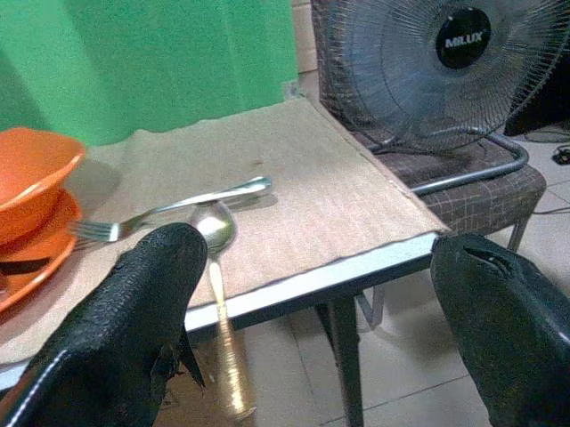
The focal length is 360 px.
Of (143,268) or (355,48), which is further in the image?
(355,48)

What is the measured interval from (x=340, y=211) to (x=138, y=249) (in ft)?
0.767

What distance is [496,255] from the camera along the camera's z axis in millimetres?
78

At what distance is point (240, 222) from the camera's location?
30.6cm

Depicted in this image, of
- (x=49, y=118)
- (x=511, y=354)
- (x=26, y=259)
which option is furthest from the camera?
(x=49, y=118)

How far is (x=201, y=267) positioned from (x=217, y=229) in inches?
7.97

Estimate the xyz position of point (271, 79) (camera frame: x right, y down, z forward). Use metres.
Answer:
(-0.025, -0.178, 0.478)

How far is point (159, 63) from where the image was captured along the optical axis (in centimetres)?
43.5

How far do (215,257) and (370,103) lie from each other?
0.517 meters

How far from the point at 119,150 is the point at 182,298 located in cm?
44.0

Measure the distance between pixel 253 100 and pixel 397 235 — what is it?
0.307m

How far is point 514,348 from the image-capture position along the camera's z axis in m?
0.068

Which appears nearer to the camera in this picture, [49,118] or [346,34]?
[49,118]

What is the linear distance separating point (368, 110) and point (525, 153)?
1.274 feet

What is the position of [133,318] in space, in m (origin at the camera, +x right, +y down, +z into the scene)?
(-0.027, 0.018, 0.063)

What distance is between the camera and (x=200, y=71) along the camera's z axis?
451 millimetres

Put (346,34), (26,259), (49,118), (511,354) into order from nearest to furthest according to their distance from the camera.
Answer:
(511,354) → (26,259) → (49,118) → (346,34)

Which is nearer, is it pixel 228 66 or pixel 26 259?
pixel 26 259

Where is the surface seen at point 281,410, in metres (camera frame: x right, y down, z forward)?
(-0.019, 0.460, 0.844)

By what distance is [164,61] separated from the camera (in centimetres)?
43.5

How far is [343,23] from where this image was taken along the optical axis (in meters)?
0.611

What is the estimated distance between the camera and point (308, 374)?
0.904 metres

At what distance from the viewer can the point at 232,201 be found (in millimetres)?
333
